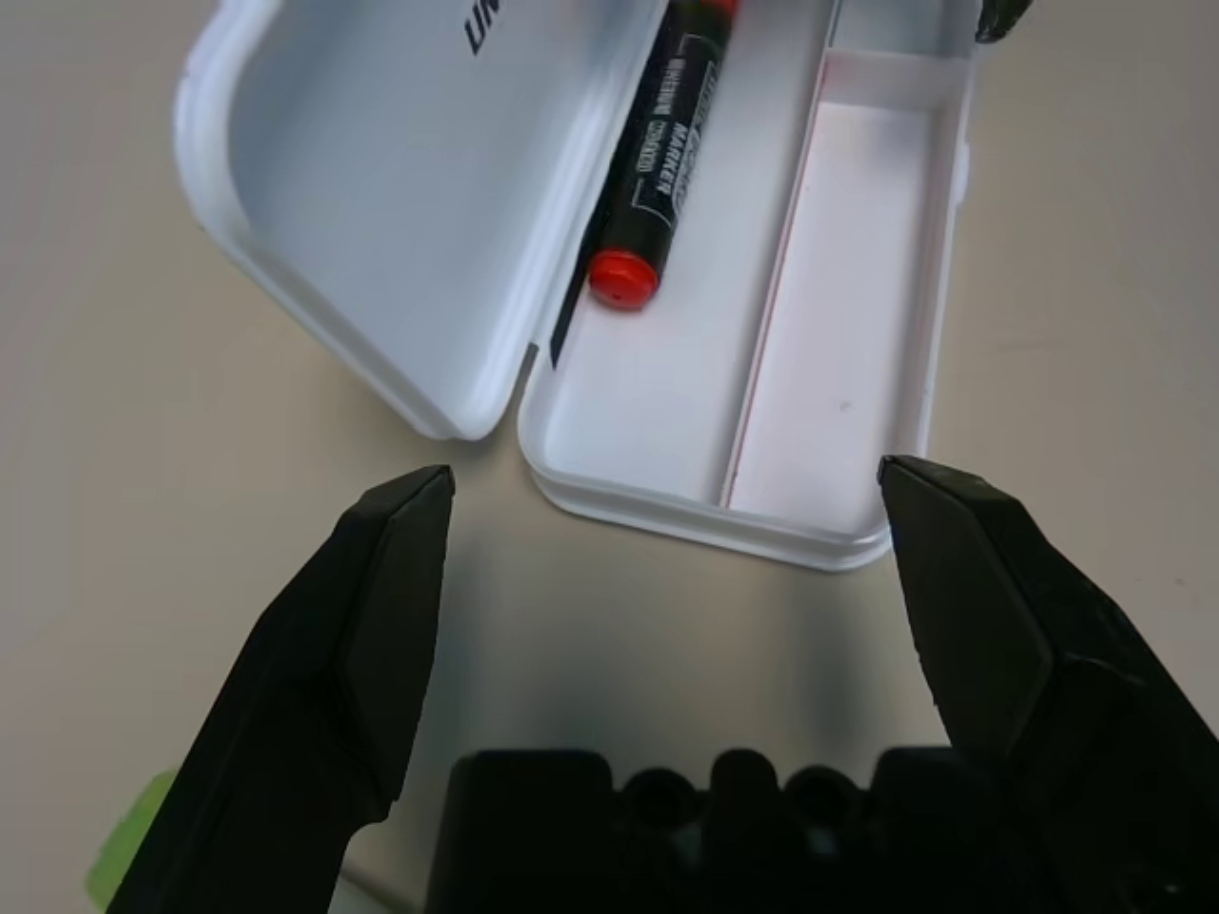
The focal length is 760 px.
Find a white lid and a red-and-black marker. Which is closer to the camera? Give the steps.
White lid: pixel (400, 179), depth: about 14.1 cm
Red-and-black marker: pixel (644, 210), depth: about 18.2 cm
Compare the depths: 14.1 < 18.2
Answer: white lid
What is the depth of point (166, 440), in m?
0.181
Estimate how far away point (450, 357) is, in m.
0.160
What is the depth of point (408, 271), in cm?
14.6
